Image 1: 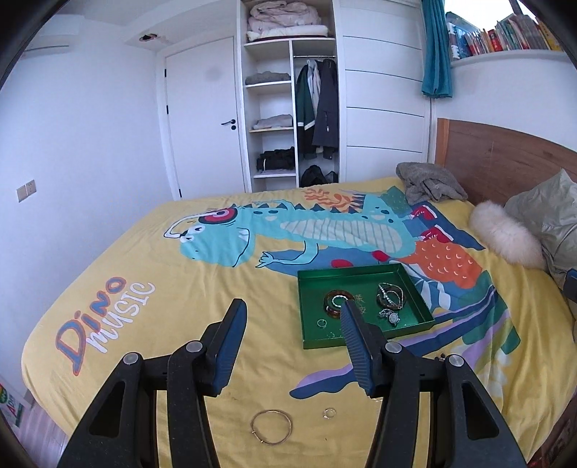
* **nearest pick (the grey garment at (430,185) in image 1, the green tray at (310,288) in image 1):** green tray
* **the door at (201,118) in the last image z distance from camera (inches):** 78.2
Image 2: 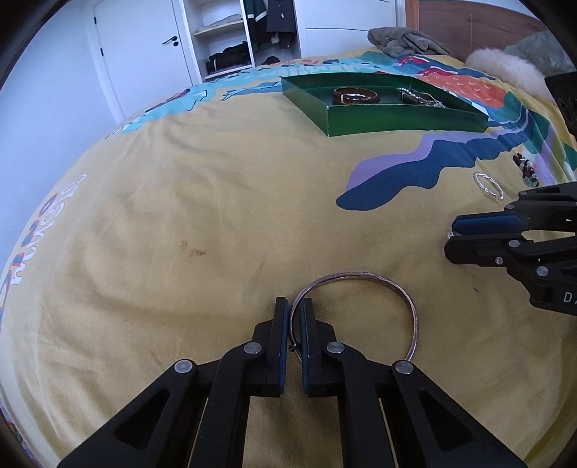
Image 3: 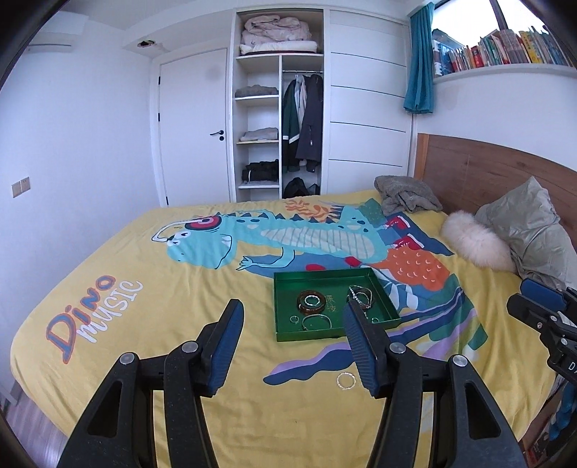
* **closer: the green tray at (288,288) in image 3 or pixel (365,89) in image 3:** green tray at (288,288) in image 3
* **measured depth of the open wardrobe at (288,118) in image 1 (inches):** 64.5
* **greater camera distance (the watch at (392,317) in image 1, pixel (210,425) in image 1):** watch at (392,317) in image 1
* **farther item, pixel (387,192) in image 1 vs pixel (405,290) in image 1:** pixel (387,192) in image 1
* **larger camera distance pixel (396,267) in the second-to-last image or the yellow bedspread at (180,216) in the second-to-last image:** yellow bedspread at (180,216) in the second-to-last image
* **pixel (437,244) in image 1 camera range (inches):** 24.8
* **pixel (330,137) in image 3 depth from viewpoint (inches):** 61.4
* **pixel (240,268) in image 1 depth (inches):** 25.4
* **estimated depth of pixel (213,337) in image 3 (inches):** 3.2
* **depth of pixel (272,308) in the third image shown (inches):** 21.4
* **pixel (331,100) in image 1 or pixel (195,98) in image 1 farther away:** pixel (195,98) in image 1
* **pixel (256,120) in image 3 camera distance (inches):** 78.9
